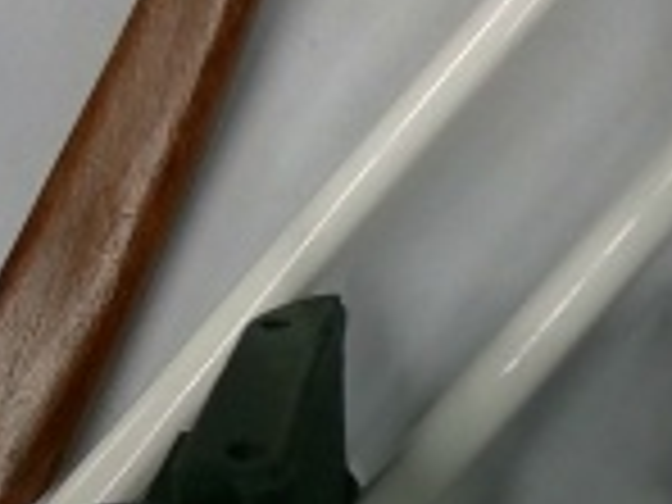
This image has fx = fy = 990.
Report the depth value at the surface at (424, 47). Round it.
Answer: 0.11 m.
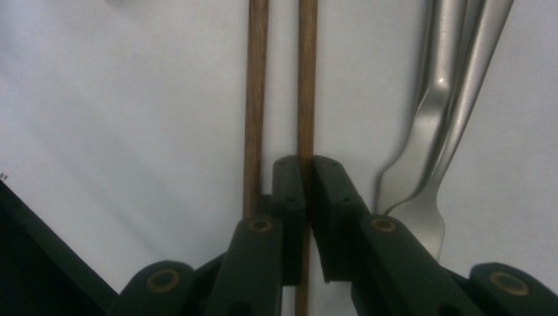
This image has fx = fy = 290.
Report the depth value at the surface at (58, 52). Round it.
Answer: 0.11 m.
